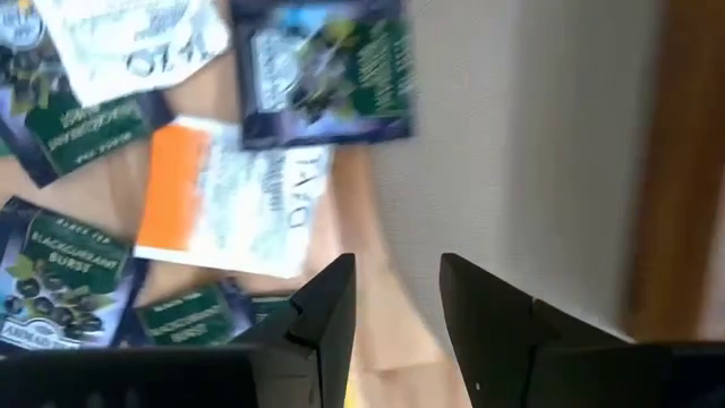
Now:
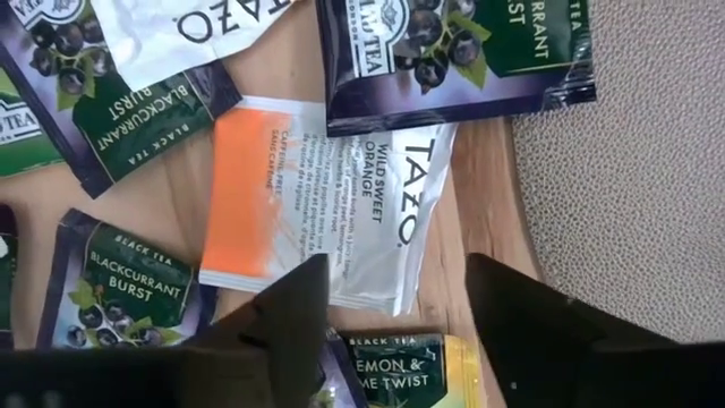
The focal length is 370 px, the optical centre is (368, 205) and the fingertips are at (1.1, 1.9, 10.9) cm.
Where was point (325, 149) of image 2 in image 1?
[238, 158]
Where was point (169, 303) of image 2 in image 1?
[105, 274]
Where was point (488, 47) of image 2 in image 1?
[350, 99]
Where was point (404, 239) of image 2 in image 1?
[294, 223]
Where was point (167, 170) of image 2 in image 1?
[109, 168]
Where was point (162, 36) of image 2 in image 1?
[113, 69]
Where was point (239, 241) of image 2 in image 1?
[169, 224]
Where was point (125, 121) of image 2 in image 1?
[74, 129]
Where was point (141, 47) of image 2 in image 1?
[94, 75]
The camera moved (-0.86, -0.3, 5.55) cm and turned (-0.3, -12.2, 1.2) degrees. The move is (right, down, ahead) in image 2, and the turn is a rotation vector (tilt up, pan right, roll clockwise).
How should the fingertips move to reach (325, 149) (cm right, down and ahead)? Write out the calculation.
Same point in image 1: (238, 158)
Lens distortion: small
Corrected for the turn = (238, 158) rotated by (0.3, 12.2, -1.2) degrees = (321, 160)
Parallax in y = 160 - 149 = 11 px
Pixels from centre = 160 - 205 = -45 px
Depth = (focal length · move down - pixels from centre · move ahead) / parallax = (370 · (-0.3) - (-45) · 5.55) / 11 = (-111 - (-249.75)) / 11 = 138.75 / 11 = 12.6 cm
Right of the camera = (x - centre x) · depth / focal length = (325 - 368) · 12.6 / 370 = -1.5 cm
Down from the camera = (y - centre y) · depth / focal length = (149 - 205) · 12.6 / 370 = -1.9 cm
From the fingertips = (right, down, depth) - fingertips = (-1.5, -1.9, 12.6) - (1.1, 1.9, 10.9) = (-2.6, -3.8, 1.7) cm
Would closing now pinch that exact spot? no
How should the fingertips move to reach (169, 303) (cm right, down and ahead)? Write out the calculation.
Same point in image 1: (105, 274)
Lens distortion: small
Corrected for the turn = (105, 274) rotated by (0.3, 12.2, -1.2) degrees = (211, 268)
Parallax in x = 211 - 169 = 42 px
Pixels from centre = 211 - 368 = -157 px
Depth = (focal length · move right - pixels from centre · move ahead) / parallax = (370 · (-0.86) - (-157) · 5.55) / 42 = (-318.2 - (-871.35)) / 42 = 553.15 / 42 = 13.2 cm
Right of the camera = (x - centre x) · depth / focal length = (169 - 368) · 13.2 / 370 = -7.1 cm
Down from the camera = (y - centre y) · depth / focal length = (303 - 205) · 13.2 / 370 = 3.5 cm
From the fingertips = (right, down, depth) - fingertips = (-7.1, 3.5, 13.2) - (1.1, 1.9, 10.9) = (-8.2, 1.6, 2.3) cm
Would closing now pinch that exact spot? no
